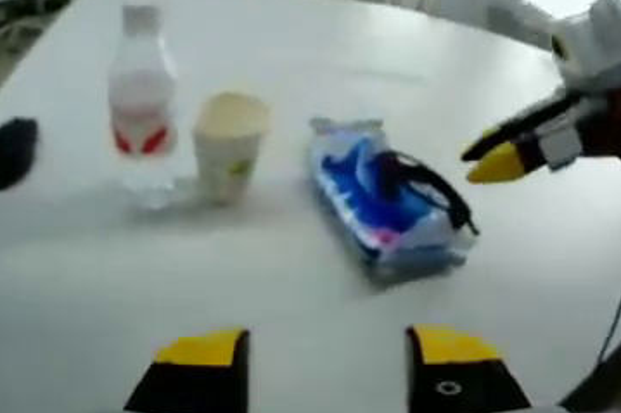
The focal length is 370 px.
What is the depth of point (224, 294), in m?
0.255
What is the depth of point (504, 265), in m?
0.347
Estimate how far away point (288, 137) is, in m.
0.429
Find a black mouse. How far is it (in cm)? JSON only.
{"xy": [14, 149], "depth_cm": 26.9}
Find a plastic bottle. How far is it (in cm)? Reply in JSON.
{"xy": [140, 75], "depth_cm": 21.9}
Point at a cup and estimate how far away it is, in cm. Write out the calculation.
Pixel: (234, 120)
Edge pixels: (207, 196), (244, 93)
Size in the image = √((244 − 207)² + (196 − 93)²) = 109 px
True size ≈ 9.8 cm
Distance = focal length × true size ÷ size in the image = 370 × 9.8 ÷ 109 = 33.3 cm
